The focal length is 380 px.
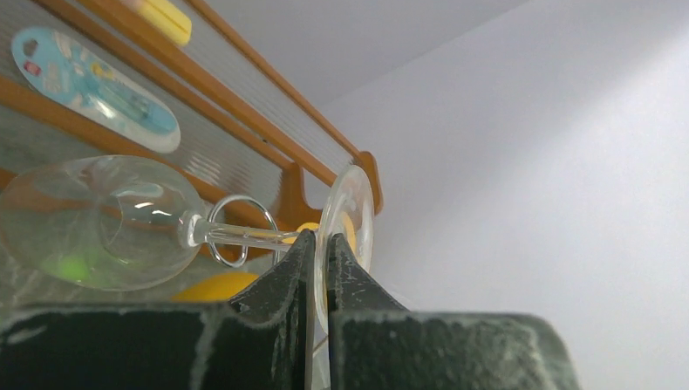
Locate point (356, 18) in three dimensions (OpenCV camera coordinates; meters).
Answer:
(0.020, -0.299, 0.636)

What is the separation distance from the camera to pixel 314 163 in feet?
1.423

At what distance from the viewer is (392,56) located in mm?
779

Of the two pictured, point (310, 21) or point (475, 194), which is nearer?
point (310, 21)

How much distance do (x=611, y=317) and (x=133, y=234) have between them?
718 mm

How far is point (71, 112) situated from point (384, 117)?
60.2cm

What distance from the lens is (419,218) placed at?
770mm

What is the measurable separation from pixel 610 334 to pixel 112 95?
78.3cm

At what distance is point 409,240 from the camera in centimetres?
77.6

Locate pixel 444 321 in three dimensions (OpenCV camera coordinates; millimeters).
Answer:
(9, 11, 34)

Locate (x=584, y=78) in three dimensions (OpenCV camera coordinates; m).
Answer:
(0.427, -0.207, 0.664)

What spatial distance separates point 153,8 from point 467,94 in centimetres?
62.2

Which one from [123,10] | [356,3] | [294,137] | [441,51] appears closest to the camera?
[123,10]

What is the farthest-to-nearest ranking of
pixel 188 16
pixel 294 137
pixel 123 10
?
pixel 294 137, pixel 188 16, pixel 123 10

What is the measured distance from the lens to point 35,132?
451mm

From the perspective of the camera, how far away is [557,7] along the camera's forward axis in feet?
2.271

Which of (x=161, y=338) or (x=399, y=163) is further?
(x=399, y=163)

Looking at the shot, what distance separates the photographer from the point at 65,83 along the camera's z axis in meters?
0.343

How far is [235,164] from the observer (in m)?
0.536

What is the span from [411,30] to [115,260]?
2.233 feet

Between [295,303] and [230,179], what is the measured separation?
0.459 metres

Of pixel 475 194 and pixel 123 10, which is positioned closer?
pixel 123 10

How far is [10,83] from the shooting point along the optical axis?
299 millimetres
